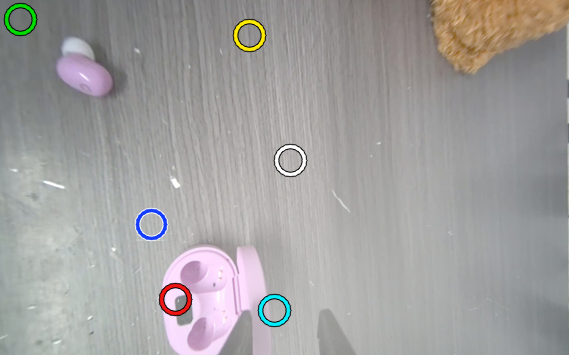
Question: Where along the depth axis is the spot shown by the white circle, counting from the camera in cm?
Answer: 16.6cm

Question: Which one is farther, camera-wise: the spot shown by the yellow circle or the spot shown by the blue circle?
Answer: The spot shown by the yellow circle

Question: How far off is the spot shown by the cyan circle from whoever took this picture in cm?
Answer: 15.9cm

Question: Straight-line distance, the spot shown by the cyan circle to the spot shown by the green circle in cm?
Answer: 20.9cm

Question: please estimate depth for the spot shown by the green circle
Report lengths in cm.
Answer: 12.3cm

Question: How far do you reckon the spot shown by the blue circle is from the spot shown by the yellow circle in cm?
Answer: 12.9cm

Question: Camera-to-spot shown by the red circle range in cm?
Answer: 12.2cm

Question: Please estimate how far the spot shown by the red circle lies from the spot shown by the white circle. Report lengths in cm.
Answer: 10.5cm

